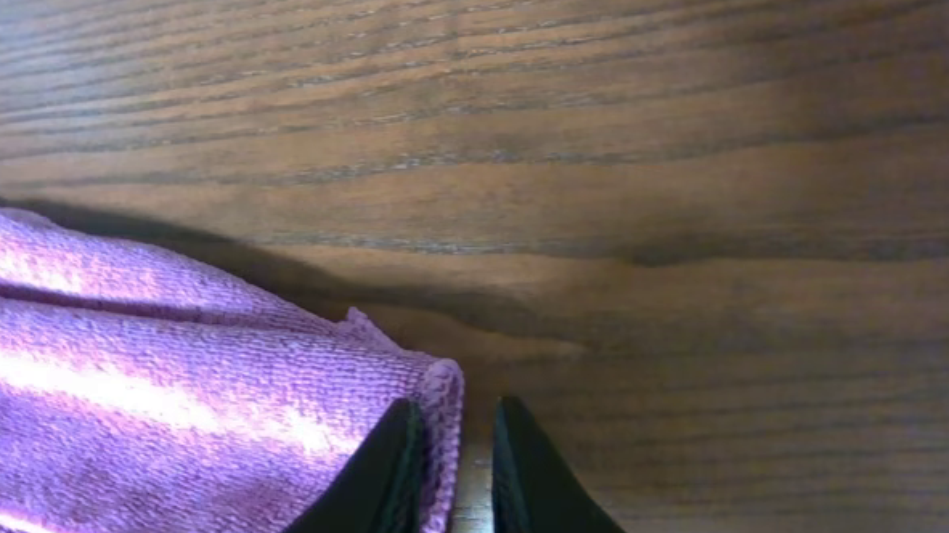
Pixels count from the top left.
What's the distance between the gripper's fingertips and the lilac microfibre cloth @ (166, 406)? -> 8.3 centimetres
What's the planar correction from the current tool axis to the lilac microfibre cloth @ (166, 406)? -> 7.4 centimetres to the left / 2.2 centimetres down
